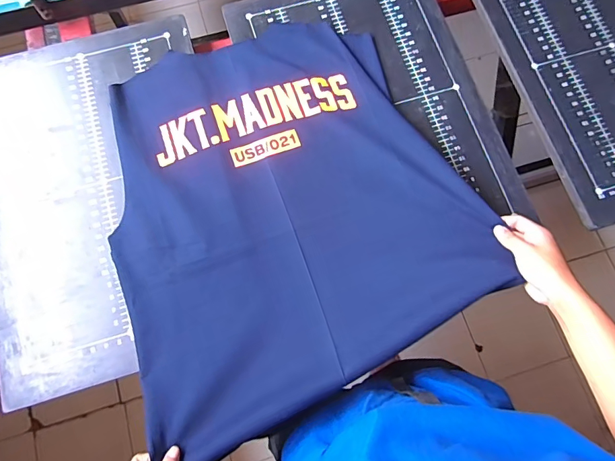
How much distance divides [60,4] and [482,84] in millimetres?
1051

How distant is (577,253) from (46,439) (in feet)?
7.129

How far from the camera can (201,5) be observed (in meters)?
1.842

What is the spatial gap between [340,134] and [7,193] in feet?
1.902

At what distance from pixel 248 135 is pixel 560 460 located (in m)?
0.587

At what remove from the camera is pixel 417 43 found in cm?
74.2

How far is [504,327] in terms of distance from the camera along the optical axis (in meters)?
1.519

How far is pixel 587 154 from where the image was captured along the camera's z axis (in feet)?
2.326

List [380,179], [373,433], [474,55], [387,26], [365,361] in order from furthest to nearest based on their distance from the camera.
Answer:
[474,55]
[387,26]
[380,179]
[365,361]
[373,433]

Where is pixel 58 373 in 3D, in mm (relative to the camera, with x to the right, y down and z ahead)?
(-374, 213, 603)

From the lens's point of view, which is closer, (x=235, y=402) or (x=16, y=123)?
(x=235, y=402)

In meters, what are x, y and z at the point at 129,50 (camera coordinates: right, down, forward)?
(-0.330, -0.336, 0.711)

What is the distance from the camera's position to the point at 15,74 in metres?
0.702

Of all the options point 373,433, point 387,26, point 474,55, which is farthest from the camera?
point 474,55

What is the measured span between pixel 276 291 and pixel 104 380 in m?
0.287

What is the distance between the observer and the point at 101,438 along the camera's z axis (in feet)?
5.097

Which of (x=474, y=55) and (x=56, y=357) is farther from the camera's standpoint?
(x=474, y=55)

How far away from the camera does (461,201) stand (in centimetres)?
61.4

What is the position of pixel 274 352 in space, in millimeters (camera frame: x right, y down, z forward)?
(-50, 182, 612)

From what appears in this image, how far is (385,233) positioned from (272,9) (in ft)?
1.589

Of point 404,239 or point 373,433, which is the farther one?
point 404,239

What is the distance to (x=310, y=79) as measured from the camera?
711 mm

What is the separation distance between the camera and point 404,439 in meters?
0.407
